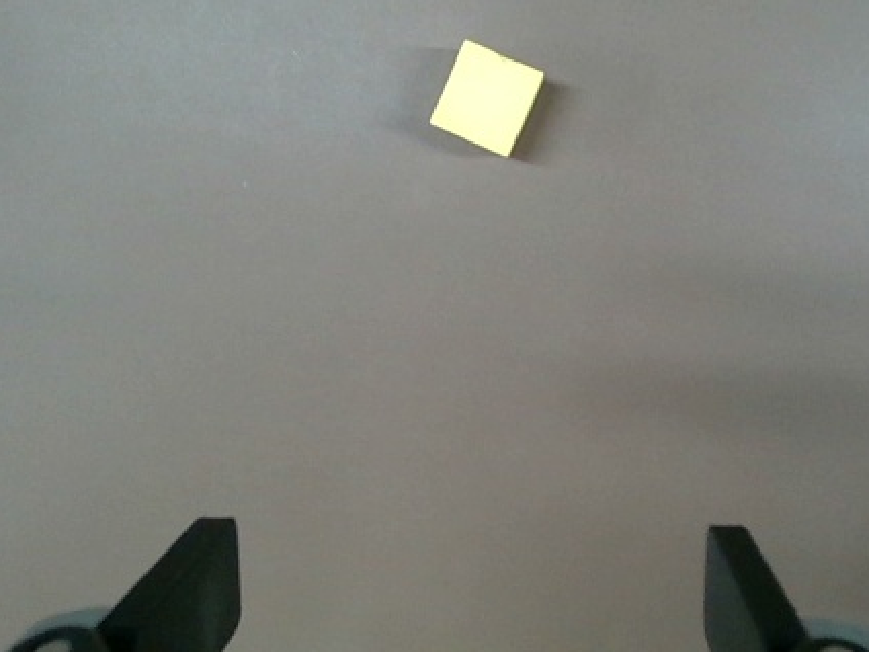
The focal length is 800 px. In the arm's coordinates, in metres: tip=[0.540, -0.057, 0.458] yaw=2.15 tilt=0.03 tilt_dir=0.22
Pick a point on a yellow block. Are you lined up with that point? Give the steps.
Yellow block: at (486, 99)
Where the gripper would land: (516, 279)
Error right in the image: about -0.016 m
Error up in the image: about 0.134 m
Image right, in the arm's axes = (cos(yaw), sin(yaw)) = (cos(2.15), sin(2.15)) = (-0.547, 0.837)
Image up, in the arm's axes = (-sin(yaw), cos(yaw)) = (-0.837, -0.547)
Move = error right * image right + error up * image up = -0.016 * (-0.547, 0.837) + 0.134 * (-0.837, -0.547) = (-0.103, -0.087) m
New position = tip + move = (0.540, -0.057) + (-0.103, -0.087) = (0.437, -0.144) m
Length of the move = sqrt((-0.103)^2 + (-0.087)^2) = 0.135 m
Lined up (within 0.02 m)? 0.135 >= 0.02, so no
